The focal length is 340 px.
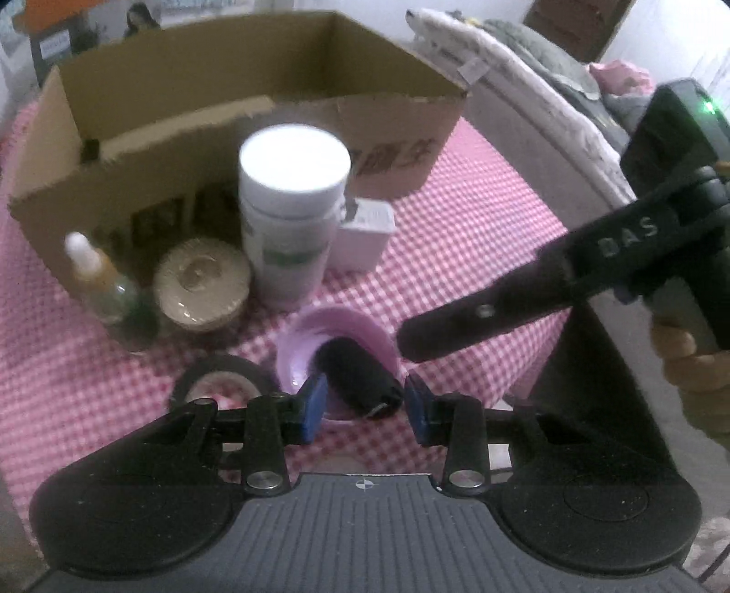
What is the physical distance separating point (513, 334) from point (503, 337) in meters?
0.01

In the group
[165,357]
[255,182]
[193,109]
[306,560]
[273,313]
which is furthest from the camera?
[193,109]

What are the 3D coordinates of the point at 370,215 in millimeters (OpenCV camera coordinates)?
(3, -55, 217)

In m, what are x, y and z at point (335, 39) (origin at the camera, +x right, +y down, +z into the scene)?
(-0.034, -0.296, 0.303)

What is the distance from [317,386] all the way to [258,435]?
4.3 centimetres

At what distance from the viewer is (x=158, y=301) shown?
0.16m

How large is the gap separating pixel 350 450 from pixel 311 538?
0.15 m

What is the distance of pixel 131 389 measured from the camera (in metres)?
0.17

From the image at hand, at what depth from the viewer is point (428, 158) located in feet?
0.89

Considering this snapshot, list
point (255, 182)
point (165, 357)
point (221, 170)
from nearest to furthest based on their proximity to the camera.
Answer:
point (255, 182) < point (221, 170) < point (165, 357)

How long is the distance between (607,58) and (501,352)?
2934 mm

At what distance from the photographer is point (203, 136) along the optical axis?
137mm

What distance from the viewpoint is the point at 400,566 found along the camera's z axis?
1.57 inches

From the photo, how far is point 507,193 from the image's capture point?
1.159 ft

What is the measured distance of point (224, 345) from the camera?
201 millimetres

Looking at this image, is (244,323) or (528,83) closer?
(244,323)

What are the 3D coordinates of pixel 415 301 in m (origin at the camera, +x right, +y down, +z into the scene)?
(0.037, 0.000, 0.250)

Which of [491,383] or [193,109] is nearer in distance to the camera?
[491,383]

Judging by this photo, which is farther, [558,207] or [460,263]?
[558,207]

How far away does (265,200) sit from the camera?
0.14 meters

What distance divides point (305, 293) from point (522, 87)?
0.61m

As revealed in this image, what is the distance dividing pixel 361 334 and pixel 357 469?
84 millimetres

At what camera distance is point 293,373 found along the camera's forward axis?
0.650ft
